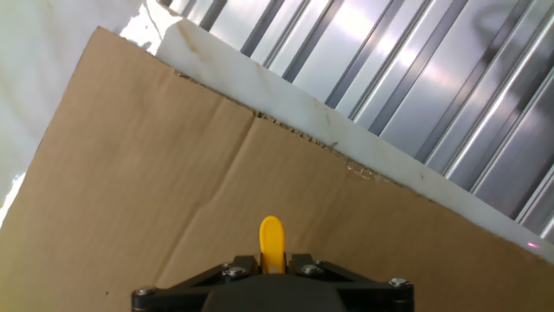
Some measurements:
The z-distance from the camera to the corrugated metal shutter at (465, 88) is 0.29 metres.
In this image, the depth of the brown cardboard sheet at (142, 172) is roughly 0.31 metres.
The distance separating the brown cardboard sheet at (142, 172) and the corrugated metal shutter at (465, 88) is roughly 0.26 metres.
